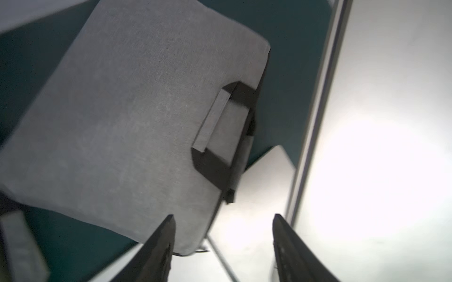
[request] How far is the grey laptop bag at (x=134, y=122) from where the picture was taken? Tell me briefly.
[reply] The distance from the camera to the grey laptop bag at (x=134, y=122) is 0.23 meters.
[request] The grey laptop bag at (x=134, y=122) right of the gripper?
[reply] No
